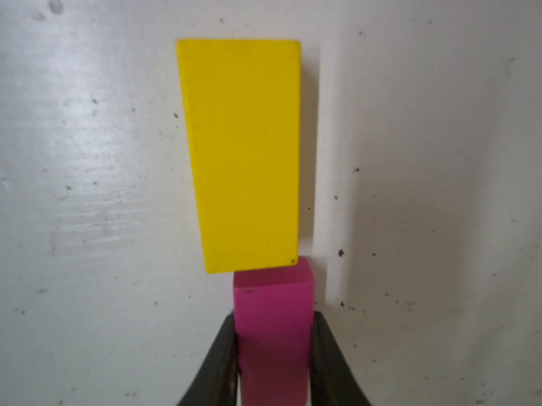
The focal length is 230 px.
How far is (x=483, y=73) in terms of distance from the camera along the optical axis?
0.083 meters

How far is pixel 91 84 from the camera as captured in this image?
0.065 metres

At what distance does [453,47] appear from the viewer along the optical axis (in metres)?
0.078

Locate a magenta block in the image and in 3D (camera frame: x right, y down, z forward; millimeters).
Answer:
(271,299), at (0, 32, 81)

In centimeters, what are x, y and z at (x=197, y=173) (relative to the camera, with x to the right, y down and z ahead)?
(-2.1, -0.8, 6.4)

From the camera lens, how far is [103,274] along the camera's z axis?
0.085m

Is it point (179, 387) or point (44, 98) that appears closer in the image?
point (44, 98)

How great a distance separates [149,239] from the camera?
83 mm

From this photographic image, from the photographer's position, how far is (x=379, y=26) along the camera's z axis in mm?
72

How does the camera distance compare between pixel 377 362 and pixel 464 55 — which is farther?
pixel 377 362

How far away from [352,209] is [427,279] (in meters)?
0.059

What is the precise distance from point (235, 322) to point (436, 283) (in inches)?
4.02

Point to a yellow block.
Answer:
[243,154]

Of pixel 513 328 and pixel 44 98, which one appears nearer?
pixel 44 98

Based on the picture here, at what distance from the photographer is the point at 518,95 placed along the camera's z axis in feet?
0.290

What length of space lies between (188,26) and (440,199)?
113 mm

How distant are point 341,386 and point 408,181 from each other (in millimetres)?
73

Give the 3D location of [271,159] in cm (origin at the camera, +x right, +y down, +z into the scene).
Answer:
(0.0, -1.2, 6.7)

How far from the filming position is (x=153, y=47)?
64mm
